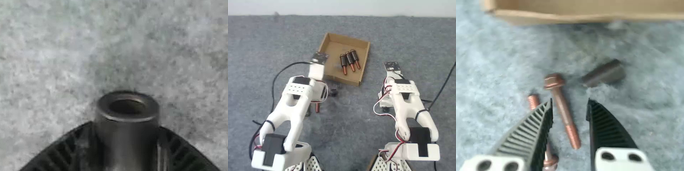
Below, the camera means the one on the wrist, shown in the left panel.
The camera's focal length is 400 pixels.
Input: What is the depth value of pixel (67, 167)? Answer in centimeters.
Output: 10.4 cm
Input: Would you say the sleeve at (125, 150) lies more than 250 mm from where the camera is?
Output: no
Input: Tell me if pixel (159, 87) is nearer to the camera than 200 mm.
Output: yes
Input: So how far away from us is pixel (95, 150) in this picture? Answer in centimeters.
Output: 11.3 cm
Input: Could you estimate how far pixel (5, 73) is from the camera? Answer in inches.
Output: 4.7 in
